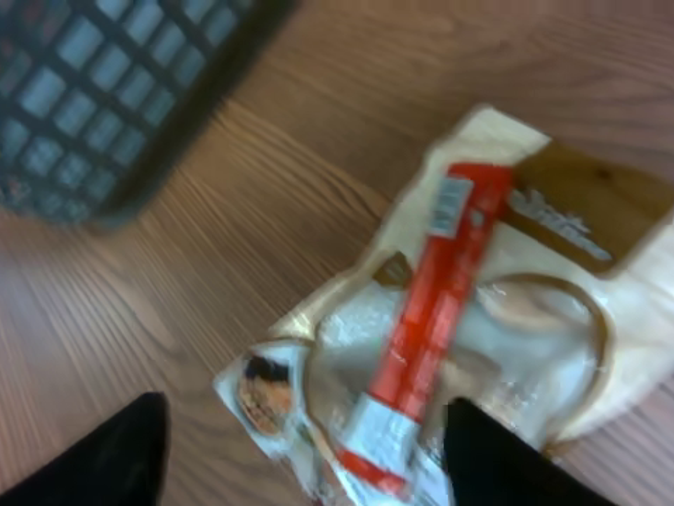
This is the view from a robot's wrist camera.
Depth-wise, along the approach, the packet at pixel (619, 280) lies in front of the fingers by 0.09 m.
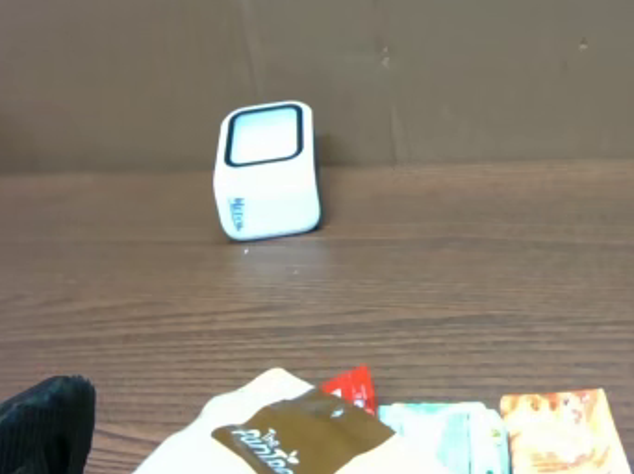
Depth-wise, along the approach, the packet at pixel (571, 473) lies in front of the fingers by 0.11 m.
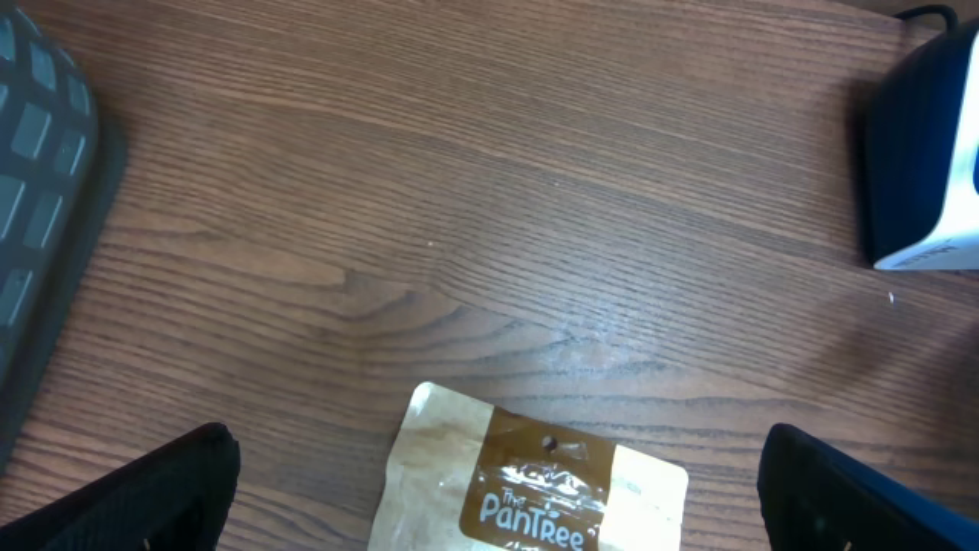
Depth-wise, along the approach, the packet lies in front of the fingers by 0.11 m.
